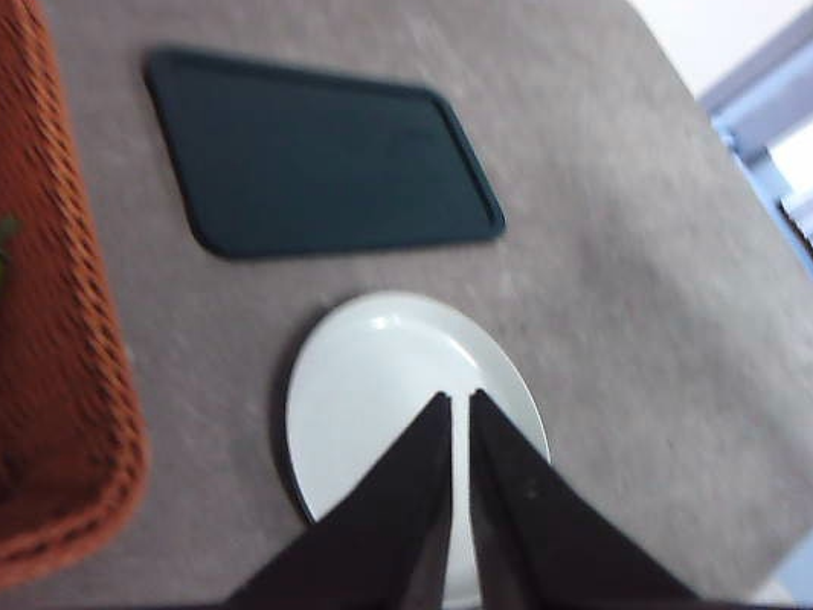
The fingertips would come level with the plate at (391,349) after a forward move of 28.7 centimeters.
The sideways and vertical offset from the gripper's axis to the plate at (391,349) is 4.6 centimeters left and 14.7 centimeters down.
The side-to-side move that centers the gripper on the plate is 4.6 centimeters left.
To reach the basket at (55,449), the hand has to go left.
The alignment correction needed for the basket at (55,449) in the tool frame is 16.0 centimeters left and 10.0 centimeters down.
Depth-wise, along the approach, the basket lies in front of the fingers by 12.3 centimeters.
